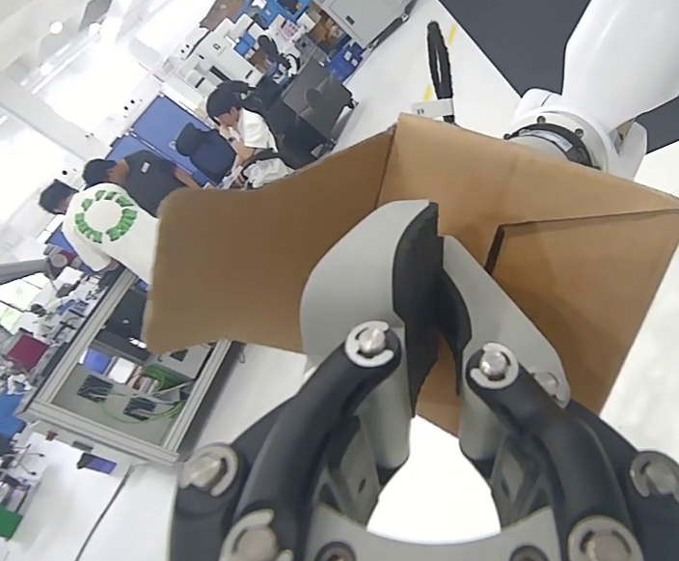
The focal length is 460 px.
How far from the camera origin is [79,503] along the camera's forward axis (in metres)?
4.390

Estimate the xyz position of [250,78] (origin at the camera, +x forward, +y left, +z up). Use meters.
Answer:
(4.523, 0.867, 1.945)

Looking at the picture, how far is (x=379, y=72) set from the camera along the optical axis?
4765 millimetres

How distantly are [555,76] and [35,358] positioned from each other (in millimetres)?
3114

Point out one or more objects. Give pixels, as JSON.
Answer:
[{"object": "brown cardboard carton", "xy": [572, 271]}]

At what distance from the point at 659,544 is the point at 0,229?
831.1cm

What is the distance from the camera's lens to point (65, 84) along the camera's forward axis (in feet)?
22.552

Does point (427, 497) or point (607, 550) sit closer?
point (607, 550)

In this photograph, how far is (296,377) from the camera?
8.024 feet

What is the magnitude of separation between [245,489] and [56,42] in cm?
894.8

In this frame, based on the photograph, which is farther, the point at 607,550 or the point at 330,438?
the point at 330,438

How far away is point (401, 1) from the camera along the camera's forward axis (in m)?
5.358

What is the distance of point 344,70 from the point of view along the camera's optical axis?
594.2 centimetres

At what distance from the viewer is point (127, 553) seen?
9.809 feet

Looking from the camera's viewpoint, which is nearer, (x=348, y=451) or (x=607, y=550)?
(x=607, y=550)

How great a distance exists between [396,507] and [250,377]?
244.8 centimetres

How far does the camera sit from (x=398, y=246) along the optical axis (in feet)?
0.349

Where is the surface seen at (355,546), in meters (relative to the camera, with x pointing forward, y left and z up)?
(0.065, -0.002, -0.036)
